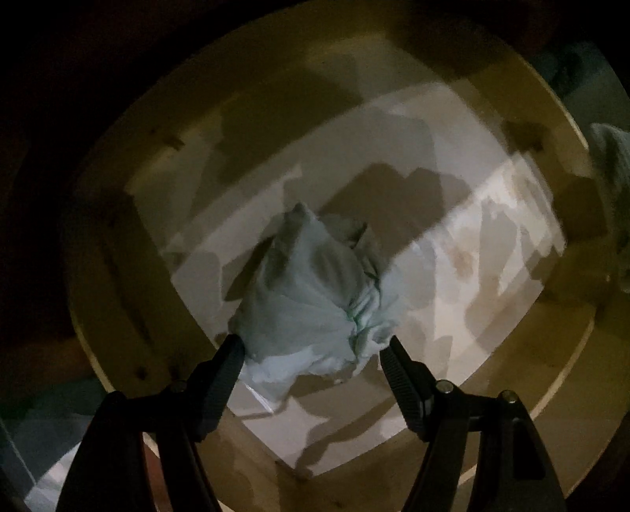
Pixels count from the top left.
Q: Tell me how far into the scene the drawer @ (118, 244) sits, measured from the camera.
(a) 3.5 centimetres (b) 13.1 centimetres (c) 8.5 centimetres (d) 5.5 centimetres
A: b
Q: Next: the crumpled pale underwear @ (310, 288) or point (180, 210), which is closer to the camera?
(a) point (180, 210) (b) the crumpled pale underwear @ (310, 288)
A: b
Q: Is point (386, 311) nearer than 5 centimetres to the camera or not?
(a) No (b) Yes
A: a
Q: Let me know the depth of point (316, 344).
(a) 2.7 centimetres (b) 5.2 centimetres (c) 18.5 centimetres (d) 9.8 centimetres
A: d
Q: How far back from the lens is point (121, 286)?
(a) 13.0 centimetres (b) 26.6 centimetres
A: a
